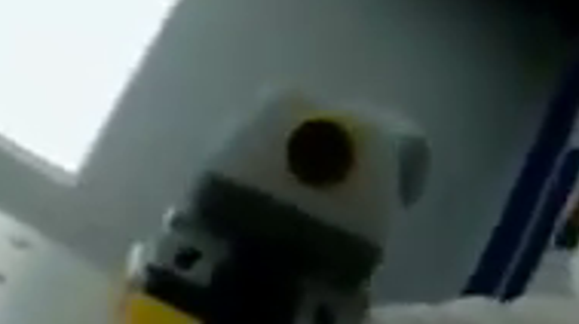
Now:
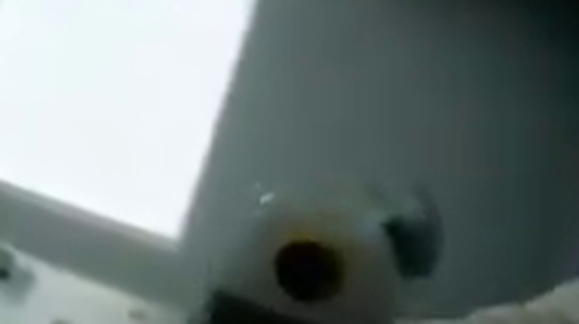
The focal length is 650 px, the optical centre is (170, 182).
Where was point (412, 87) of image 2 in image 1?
[337, 72]
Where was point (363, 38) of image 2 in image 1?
[300, 14]
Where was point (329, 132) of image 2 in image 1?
[246, 99]
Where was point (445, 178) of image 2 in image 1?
hidden
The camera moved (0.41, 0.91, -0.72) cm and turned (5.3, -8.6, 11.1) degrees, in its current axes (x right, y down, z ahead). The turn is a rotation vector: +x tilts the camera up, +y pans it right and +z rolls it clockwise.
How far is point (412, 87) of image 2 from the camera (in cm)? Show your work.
Match in image 1: (337, 72)
Lens distortion: too large to triangulate
Estimated depth ≈ 232.5 cm
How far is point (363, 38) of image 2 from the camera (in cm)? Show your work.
Match in image 1: (300, 14)
Lens distortion: too large to triangulate
Estimated depth ≈ 236.5 cm
